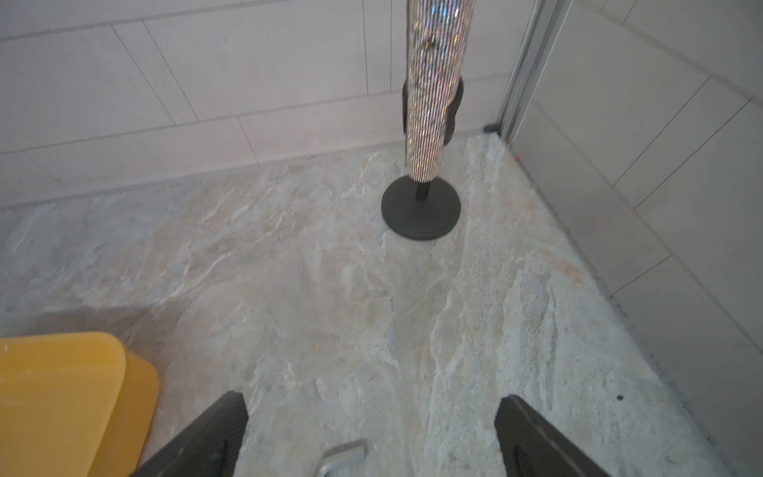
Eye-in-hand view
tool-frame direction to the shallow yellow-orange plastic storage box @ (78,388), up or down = down
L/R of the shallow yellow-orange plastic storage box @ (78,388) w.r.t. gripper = left
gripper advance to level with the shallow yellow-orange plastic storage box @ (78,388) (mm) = 128
